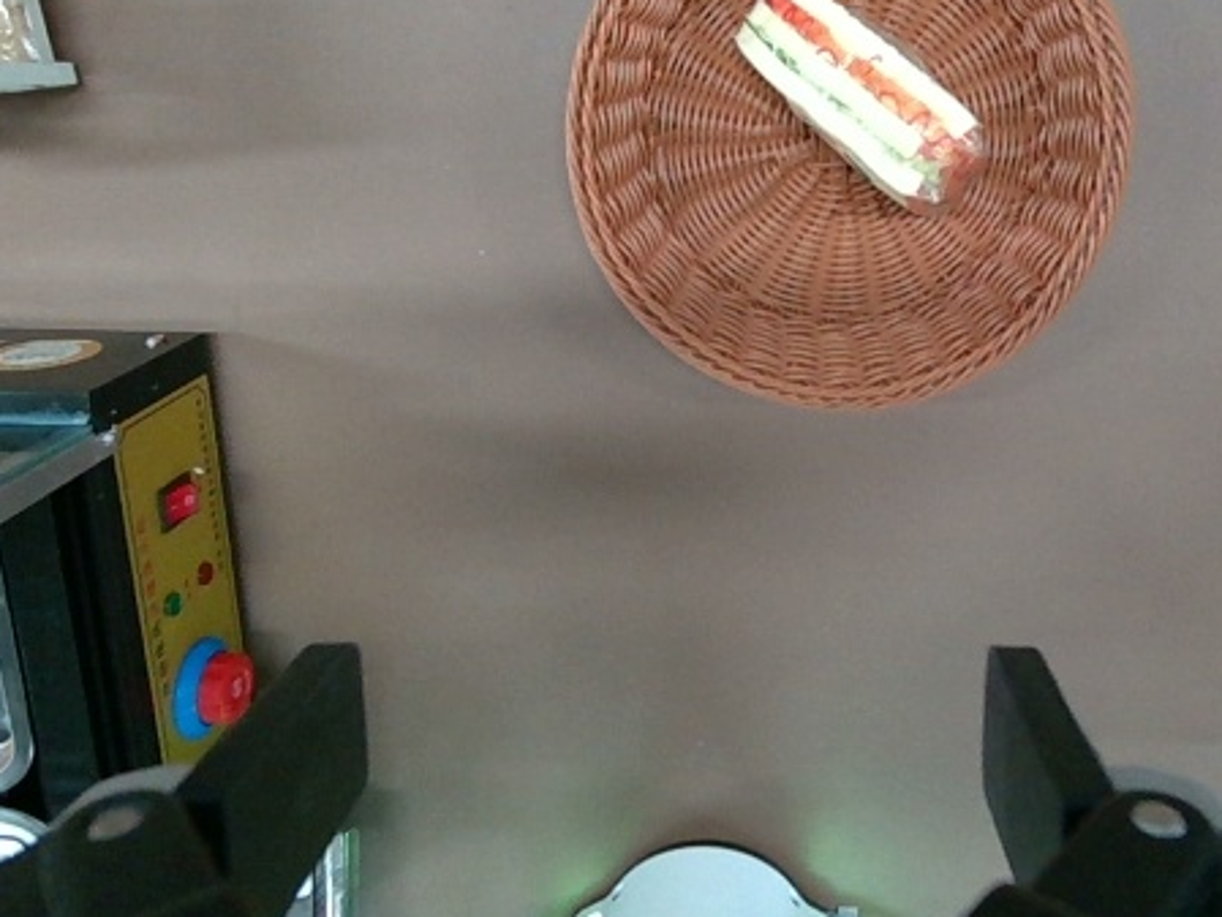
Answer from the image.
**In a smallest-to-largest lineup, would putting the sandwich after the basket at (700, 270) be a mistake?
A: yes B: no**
A

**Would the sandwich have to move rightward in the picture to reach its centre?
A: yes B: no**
B

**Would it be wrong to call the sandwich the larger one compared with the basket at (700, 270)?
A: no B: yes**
B

